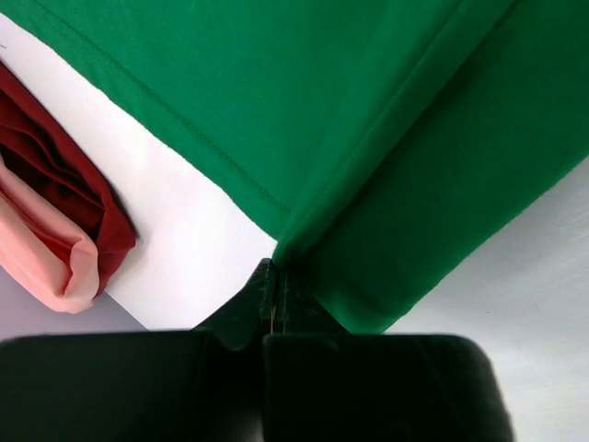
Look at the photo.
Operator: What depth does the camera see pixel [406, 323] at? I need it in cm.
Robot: approximately 15.4 centimetres
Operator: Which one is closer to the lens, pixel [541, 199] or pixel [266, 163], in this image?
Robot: pixel [541, 199]
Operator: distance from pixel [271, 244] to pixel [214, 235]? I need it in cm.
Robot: approximately 4.1 centimetres
